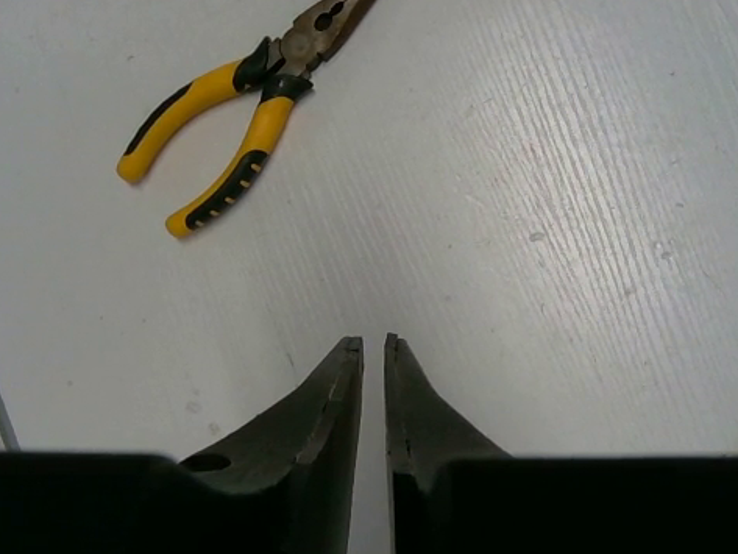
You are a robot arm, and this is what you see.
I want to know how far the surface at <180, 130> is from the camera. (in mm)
307
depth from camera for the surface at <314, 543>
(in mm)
82
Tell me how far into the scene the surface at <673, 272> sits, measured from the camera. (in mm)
260
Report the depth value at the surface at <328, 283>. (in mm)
291
